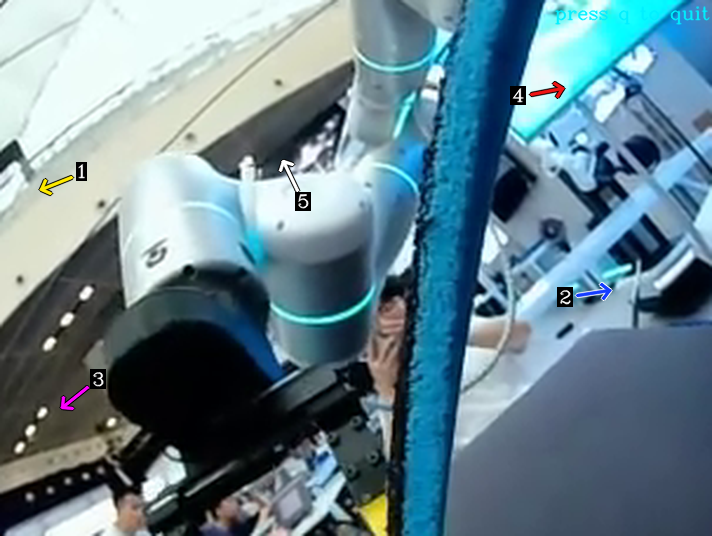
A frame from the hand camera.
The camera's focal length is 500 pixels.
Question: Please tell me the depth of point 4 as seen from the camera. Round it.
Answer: Approx. 1.2 meters

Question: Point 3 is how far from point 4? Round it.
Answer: Approx. 7.6 meters

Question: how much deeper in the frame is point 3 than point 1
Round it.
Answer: Approx. 1.5 meters

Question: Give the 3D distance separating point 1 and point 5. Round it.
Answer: Approx. 3.1 meters

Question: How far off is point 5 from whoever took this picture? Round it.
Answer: Approx. 6.5 meters

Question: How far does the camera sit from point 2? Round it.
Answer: Approx. 3.5 meters

